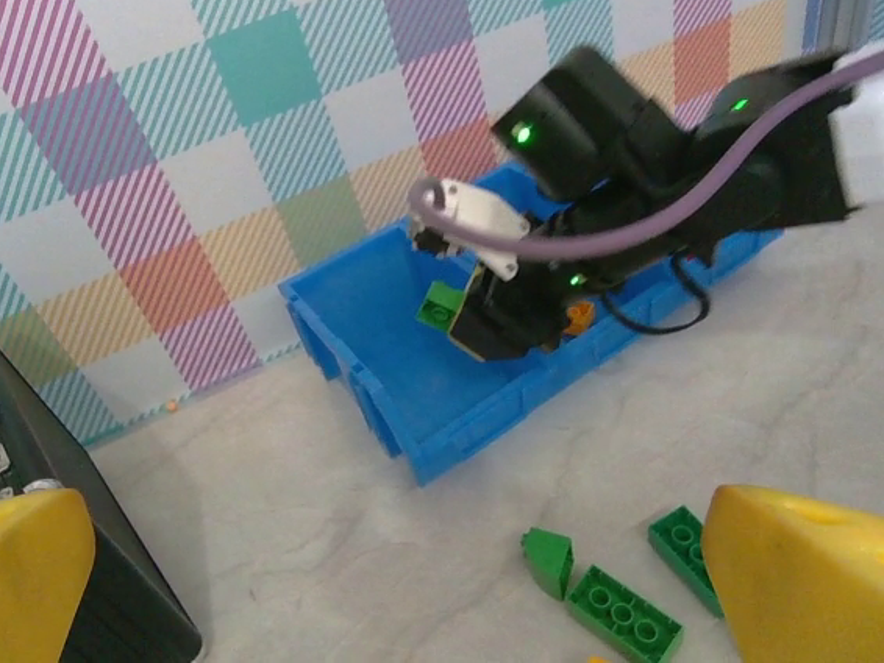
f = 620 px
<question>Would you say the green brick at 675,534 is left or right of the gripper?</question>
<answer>right</answer>
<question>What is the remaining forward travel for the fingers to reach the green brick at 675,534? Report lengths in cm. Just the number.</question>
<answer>23.3</answer>
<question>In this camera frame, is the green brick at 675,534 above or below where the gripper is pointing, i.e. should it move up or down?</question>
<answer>down</answer>
